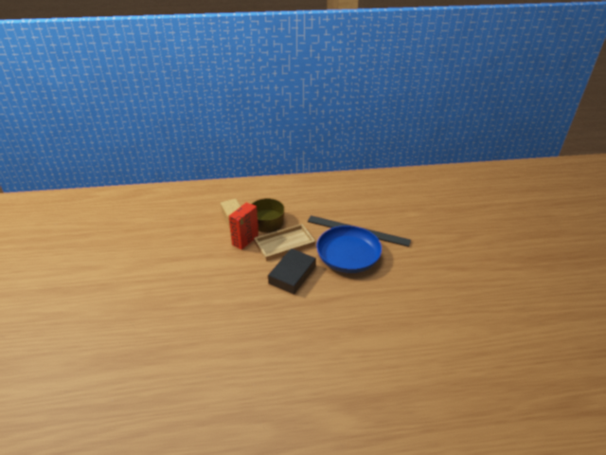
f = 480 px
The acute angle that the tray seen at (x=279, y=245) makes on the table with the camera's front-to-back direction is 64°.
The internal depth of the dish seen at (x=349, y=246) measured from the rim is 1.6cm.
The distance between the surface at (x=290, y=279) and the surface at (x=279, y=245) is 9.9cm.
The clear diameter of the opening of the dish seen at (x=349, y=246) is 10.1cm.
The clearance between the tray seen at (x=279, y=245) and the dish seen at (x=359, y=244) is 0.9cm.
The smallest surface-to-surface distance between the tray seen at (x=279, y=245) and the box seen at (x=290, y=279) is 0.8cm.
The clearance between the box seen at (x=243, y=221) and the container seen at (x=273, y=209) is 0.7cm.
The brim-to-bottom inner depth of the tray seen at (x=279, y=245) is 0.8cm.
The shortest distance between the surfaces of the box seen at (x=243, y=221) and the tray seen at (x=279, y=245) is 0.5cm.
